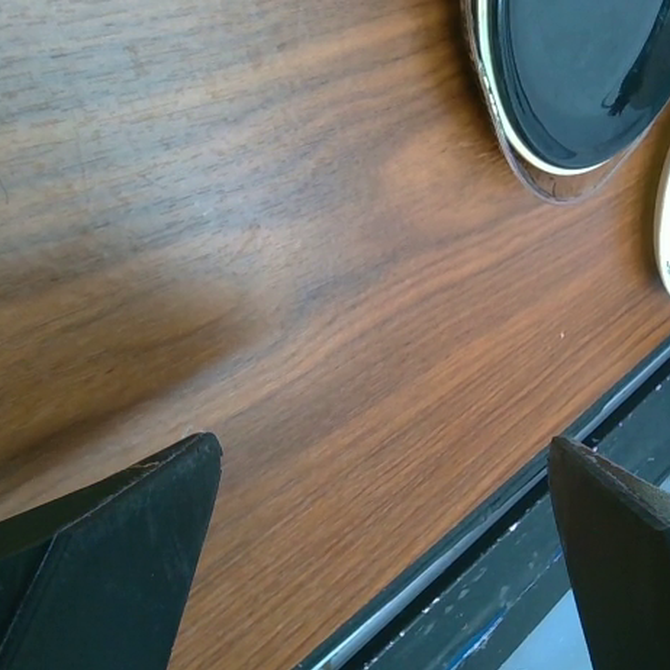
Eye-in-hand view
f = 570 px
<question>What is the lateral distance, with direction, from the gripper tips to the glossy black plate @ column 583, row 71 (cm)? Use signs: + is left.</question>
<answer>-7.9</answer>
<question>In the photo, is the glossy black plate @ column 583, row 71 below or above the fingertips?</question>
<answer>above</answer>
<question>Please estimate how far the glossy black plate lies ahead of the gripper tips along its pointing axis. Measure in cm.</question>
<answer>15.9</answer>
